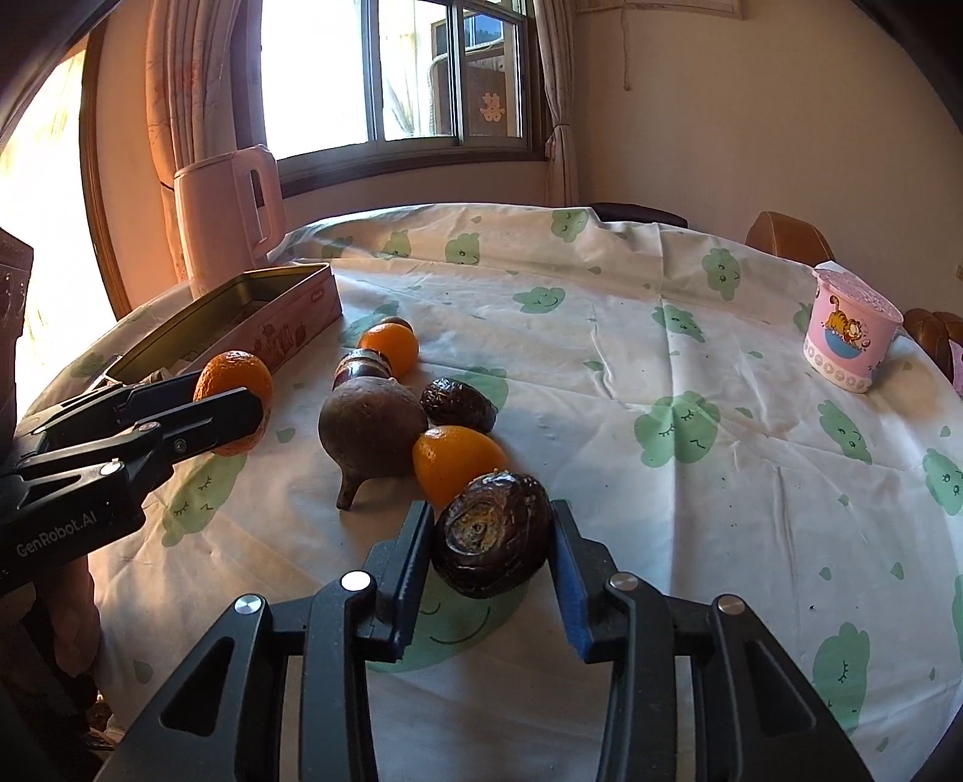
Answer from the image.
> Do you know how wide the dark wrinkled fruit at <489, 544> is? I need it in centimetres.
4.0
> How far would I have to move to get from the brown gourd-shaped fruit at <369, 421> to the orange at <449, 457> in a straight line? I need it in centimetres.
3.5
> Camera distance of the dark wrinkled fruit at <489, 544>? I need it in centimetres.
9.9
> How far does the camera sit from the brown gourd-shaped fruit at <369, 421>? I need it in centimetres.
14.1
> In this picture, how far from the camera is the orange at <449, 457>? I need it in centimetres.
13.7
